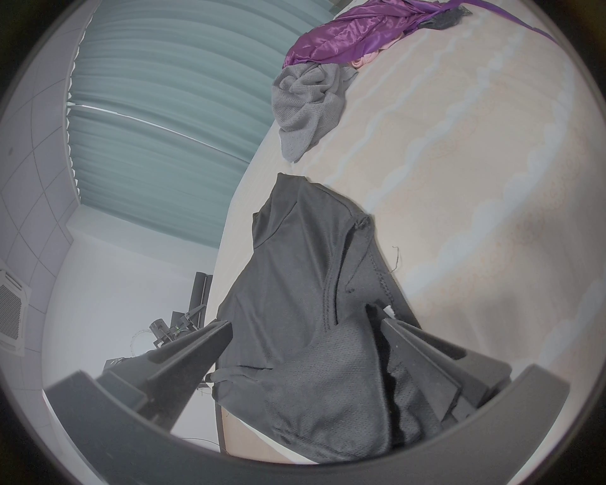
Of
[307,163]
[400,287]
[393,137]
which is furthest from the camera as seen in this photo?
[307,163]

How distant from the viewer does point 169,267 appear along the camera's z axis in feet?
6.266

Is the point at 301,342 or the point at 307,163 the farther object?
the point at 307,163

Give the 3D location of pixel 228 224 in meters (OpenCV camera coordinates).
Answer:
(-0.506, -0.120, 1.045)

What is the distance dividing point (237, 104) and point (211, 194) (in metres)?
1.044

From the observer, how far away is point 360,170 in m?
0.155

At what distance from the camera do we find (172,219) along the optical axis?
188.0cm

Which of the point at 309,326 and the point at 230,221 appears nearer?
the point at 309,326

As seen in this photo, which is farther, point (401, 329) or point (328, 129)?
point (328, 129)

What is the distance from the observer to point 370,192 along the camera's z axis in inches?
5.40

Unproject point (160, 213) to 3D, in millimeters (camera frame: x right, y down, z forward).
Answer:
(-1908, -382, 1742)

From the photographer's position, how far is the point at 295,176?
0.792 ft

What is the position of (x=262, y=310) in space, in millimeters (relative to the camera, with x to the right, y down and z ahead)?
(-62, 106, 237)

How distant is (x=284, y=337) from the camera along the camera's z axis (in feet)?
0.568

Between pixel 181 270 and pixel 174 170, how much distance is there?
1.379 m

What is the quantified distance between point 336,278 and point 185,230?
2653mm

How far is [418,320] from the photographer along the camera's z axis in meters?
0.077

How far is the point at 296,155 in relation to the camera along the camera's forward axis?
11.53 inches

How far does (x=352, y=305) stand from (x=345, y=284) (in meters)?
0.018

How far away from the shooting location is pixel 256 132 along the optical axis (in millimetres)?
1274

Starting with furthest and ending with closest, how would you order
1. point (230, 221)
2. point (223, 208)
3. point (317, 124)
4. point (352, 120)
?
point (223, 208), point (230, 221), point (317, 124), point (352, 120)

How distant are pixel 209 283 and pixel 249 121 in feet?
6.961

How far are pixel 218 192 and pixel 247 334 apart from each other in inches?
73.90
